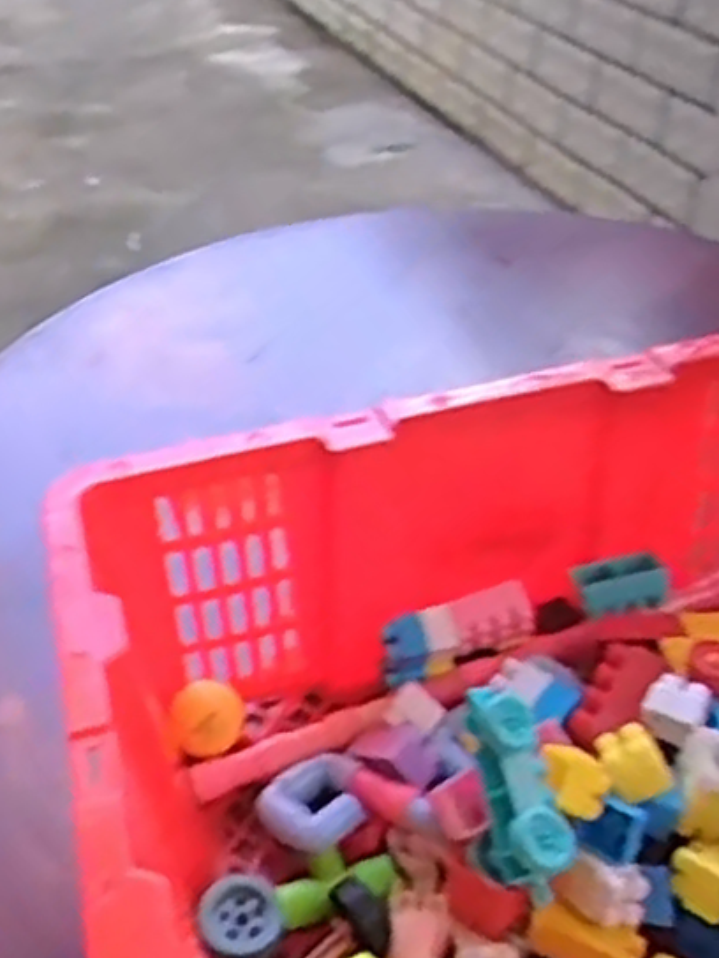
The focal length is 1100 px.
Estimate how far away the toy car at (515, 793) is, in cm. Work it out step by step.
Edges: (515, 691), (532, 898)
Actual size ≈ 9.1 cm
Size in pixels = √((532 - 515)² + (898 - 691)²) = 208 px
Depth = focal length × actual size / size in pixels = 1100 × 9.1 / 208 = 48.1 cm
